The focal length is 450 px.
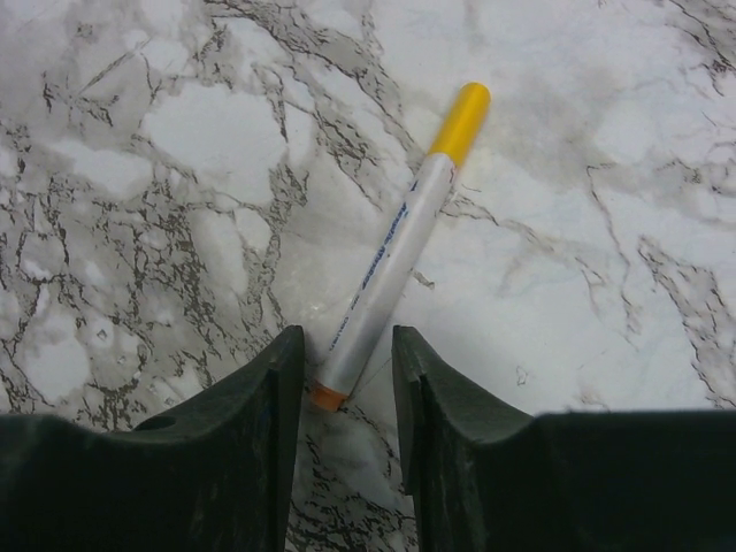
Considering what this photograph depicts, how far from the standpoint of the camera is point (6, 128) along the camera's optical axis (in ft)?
0.55

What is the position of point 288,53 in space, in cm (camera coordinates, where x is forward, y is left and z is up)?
(17.3, 3.1, 8.6)

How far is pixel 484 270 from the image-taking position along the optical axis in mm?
158

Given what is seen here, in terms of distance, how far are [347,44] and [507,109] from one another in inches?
2.59

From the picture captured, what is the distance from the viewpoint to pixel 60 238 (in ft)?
0.53

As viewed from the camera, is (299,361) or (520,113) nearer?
(299,361)

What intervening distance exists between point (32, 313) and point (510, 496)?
6.77 inches

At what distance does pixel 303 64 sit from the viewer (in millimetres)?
172

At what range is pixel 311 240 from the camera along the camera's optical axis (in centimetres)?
16.0

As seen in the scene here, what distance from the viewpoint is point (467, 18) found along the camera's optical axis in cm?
17.4

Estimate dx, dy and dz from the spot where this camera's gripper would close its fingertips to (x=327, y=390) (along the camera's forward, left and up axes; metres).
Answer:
(-0.002, 0.007, -0.018)

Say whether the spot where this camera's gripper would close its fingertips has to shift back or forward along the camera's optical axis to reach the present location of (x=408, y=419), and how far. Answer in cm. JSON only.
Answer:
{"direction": "back", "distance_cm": 3.4}

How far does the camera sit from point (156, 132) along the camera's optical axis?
0.550 feet

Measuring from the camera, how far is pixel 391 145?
166mm

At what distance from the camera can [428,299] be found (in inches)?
6.14

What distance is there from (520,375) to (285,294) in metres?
0.08

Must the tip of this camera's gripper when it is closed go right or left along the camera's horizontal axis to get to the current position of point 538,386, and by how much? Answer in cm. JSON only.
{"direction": "right", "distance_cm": 6.3}

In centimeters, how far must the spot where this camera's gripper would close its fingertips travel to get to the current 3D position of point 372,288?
1.7

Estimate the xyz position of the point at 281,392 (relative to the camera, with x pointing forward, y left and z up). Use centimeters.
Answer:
(10.6, 2.1, -2.7)

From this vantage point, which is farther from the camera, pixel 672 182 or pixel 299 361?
pixel 672 182

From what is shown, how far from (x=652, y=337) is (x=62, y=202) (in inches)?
8.44

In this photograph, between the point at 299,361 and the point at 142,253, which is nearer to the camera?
the point at 299,361

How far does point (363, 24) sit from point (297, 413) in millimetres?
145

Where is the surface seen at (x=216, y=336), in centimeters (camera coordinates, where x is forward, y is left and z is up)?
(15.5, 5.3, -2.0)

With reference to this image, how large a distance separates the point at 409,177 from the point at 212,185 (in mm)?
72
